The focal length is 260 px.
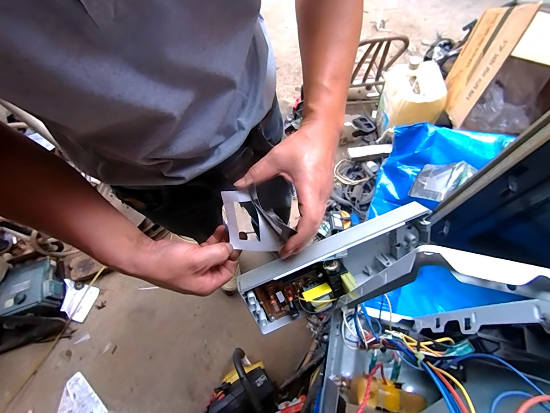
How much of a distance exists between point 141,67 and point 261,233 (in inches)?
8.45

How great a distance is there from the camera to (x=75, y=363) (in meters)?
1.098

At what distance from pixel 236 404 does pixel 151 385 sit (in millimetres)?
434

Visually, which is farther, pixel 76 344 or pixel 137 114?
pixel 76 344

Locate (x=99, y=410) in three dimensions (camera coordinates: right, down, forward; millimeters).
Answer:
(-687, 801, 1029)

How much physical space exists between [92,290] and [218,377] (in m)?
0.717

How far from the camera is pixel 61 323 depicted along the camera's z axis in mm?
1099

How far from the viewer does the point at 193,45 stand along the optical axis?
0.833 feet

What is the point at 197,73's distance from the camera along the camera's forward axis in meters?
0.269

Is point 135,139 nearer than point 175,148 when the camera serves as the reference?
Yes

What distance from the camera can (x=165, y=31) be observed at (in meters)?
0.227

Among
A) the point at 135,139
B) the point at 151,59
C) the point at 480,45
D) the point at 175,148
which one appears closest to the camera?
the point at 151,59

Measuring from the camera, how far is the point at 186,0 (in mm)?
225

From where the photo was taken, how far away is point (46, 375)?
3.558 ft

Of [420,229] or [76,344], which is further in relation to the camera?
[76,344]

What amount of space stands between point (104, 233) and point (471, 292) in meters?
0.486

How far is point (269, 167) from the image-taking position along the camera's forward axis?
0.306 m

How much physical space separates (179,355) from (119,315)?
0.330 metres

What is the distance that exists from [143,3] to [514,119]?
126.5 cm

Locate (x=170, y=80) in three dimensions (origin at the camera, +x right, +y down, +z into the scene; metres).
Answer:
(-0.103, -0.124, 0.259)

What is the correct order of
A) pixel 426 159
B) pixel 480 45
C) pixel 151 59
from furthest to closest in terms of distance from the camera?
pixel 480 45 → pixel 426 159 → pixel 151 59

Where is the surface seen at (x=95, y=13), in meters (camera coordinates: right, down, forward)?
(-0.126, -0.136, 0.185)

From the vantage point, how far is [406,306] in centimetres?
36.5
